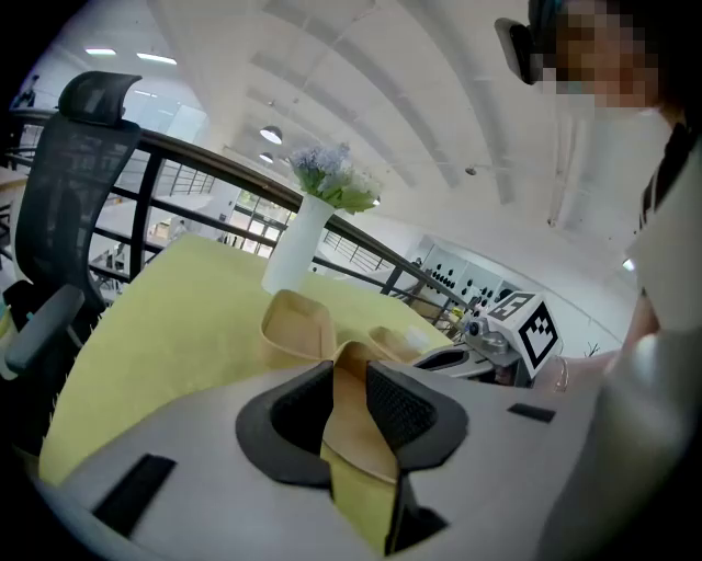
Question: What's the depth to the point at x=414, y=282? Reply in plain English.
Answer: About 12.9 ft from the camera.

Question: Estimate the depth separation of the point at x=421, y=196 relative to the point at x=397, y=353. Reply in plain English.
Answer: I'd say 13.8 ft.

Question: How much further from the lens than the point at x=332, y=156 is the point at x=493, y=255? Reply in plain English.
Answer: Roughly 9.6 ft farther from the camera.

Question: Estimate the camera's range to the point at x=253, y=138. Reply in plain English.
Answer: About 12.6 ft.

